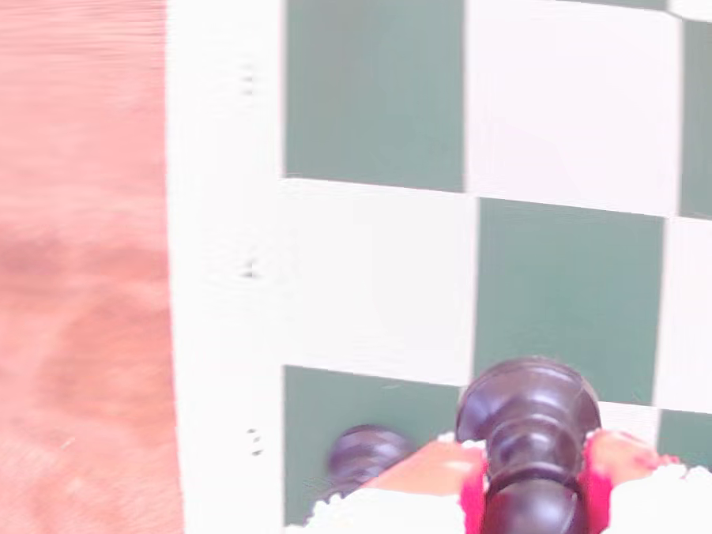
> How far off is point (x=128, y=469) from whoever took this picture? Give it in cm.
21
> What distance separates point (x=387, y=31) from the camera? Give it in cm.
18
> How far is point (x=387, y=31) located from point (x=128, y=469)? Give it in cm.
11
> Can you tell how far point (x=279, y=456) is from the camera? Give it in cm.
20
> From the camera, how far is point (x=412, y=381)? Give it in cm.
19
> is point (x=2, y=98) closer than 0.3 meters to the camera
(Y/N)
Y.
